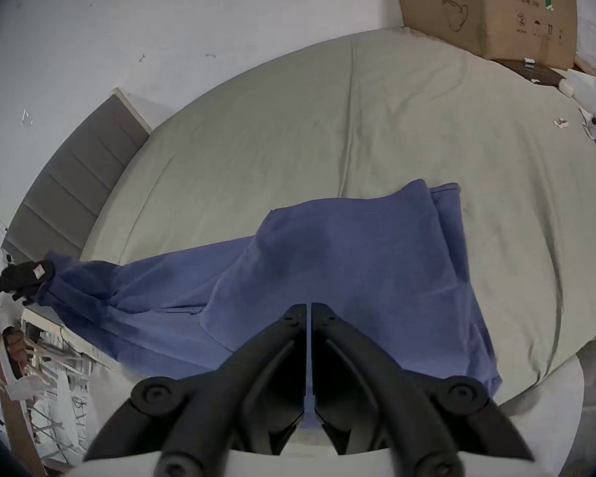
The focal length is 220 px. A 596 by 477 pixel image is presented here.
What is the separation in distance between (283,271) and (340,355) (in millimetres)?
124

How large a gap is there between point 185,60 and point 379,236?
121.5 centimetres

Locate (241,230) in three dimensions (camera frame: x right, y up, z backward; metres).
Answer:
(-0.071, 0.010, -0.266)

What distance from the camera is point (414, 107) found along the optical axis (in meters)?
0.262

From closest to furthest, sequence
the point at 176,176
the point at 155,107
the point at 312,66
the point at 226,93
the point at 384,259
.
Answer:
the point at 384,259
the point at 176,176
the point at 312,66
the point at 226,93
the point at 155,107

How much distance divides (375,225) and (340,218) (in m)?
0.032

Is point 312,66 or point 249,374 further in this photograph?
point 312,66

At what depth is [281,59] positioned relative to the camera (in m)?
0.710

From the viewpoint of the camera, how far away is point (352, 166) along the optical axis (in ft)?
0.814

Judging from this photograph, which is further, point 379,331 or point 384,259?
point 384,259

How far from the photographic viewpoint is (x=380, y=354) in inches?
2.58

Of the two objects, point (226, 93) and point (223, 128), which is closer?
point (223, 128)

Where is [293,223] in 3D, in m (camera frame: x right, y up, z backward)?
(-0.004, 0.014, -0.204)

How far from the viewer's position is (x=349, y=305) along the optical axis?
15.5 centimetres

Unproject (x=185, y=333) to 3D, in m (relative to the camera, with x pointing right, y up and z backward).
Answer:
(-0.122, -0.105, -0.203)

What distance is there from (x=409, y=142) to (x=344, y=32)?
36.27 inches

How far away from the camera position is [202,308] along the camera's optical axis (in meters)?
0.210

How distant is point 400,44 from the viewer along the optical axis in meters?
0.431

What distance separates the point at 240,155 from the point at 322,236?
0.843 feet

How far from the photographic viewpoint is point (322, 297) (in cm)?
16.6

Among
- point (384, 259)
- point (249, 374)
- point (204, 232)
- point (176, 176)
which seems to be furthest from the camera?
point (176, 176)

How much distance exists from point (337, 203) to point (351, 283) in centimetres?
8.0

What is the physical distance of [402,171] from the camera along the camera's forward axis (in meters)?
0.216
